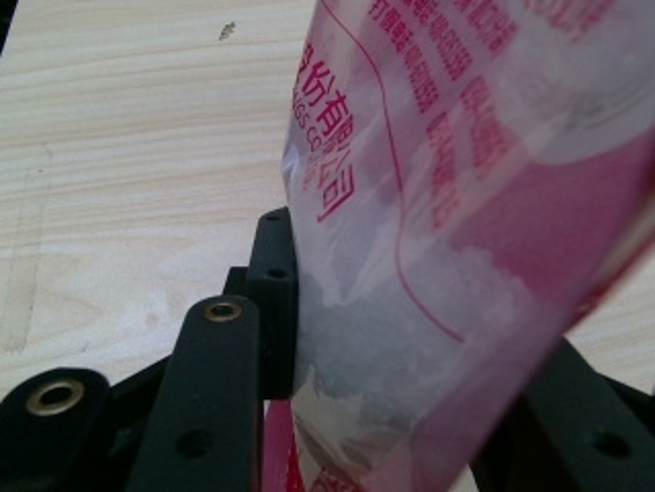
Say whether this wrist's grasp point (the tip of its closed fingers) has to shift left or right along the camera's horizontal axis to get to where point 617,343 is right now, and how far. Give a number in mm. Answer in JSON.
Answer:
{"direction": "right", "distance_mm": 84}

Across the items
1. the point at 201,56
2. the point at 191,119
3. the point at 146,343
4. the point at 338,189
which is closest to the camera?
the point at 338,189

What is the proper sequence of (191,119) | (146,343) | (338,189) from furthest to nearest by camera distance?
(191,119)
(146,343)
(338,189)

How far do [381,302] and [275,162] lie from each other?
0.400ft

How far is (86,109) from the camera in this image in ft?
0.625

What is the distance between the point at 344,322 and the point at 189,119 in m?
0.148

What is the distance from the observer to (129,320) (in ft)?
0.462

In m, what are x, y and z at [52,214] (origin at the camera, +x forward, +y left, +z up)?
(0.162, 0.103, 0.012)

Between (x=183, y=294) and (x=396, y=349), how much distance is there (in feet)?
0.332

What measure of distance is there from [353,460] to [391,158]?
0.159 ft

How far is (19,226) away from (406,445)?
0.161 metres

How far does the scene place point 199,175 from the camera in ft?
0.566

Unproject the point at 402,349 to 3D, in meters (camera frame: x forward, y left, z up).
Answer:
(0.062, -0.010, -0.014)

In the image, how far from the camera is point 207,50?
213 millimetres

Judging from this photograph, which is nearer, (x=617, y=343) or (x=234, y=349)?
(x=234, y=349)

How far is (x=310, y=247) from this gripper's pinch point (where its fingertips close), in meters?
0.029

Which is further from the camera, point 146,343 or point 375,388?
point 146,343

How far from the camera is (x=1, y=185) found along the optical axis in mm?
169

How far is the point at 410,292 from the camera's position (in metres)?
0.061

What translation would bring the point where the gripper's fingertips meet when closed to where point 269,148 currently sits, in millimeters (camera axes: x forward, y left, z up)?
(68, 29, 41)

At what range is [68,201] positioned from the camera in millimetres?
165

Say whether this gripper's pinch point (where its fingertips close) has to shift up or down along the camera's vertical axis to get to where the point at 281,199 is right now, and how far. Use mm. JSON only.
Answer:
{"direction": "up", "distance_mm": 19}

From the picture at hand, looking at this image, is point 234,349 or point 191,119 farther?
point 191,119

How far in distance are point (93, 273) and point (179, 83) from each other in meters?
0.099

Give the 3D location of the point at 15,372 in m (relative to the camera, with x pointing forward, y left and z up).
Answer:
(0.132, 0.096, -0.039)

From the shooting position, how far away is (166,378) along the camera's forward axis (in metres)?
0.060

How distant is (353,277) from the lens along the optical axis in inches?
2.82
